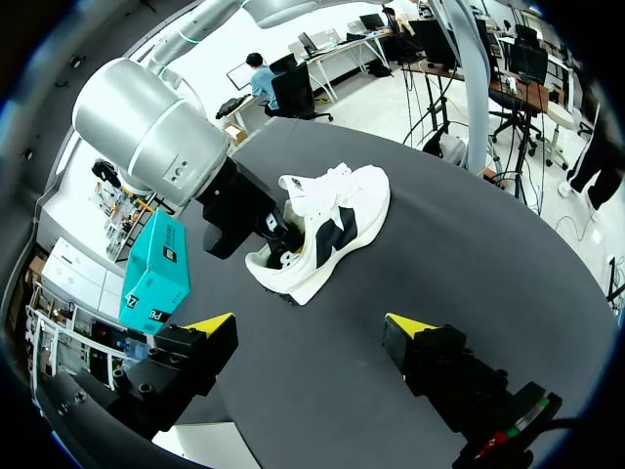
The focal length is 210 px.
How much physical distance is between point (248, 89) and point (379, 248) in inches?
128.35

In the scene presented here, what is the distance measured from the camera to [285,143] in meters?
0.704

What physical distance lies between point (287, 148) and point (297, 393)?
70.1 cm

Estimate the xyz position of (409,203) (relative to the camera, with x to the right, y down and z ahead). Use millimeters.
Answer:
(180, -65, 341)

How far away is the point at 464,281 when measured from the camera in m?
0.233

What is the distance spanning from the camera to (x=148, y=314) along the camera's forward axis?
47.2 centimetres

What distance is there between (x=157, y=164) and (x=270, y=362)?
0.337 meters

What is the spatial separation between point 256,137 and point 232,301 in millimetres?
811

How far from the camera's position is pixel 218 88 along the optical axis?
2.202 metres

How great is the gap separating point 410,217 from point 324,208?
15.5 cm

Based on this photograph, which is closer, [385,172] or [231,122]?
[385,172]

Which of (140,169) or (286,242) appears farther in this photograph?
(286,242)

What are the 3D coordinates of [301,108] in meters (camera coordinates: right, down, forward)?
(-0.107, -1.479, 2.004)

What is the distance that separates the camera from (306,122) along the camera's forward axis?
28.51 inches

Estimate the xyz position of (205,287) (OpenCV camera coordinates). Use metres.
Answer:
(-0.286, 0.131, 0.500)

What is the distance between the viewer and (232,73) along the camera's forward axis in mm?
2130

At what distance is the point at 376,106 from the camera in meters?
2.027

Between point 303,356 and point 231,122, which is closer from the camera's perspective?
point 303,356

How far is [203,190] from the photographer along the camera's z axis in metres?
0.186

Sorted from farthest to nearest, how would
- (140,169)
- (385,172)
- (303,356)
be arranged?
(385,172) → (303,356) → (140,169)

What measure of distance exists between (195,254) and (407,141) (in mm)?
1730

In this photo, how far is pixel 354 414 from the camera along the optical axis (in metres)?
0.208

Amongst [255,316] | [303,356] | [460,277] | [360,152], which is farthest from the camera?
[360,152]
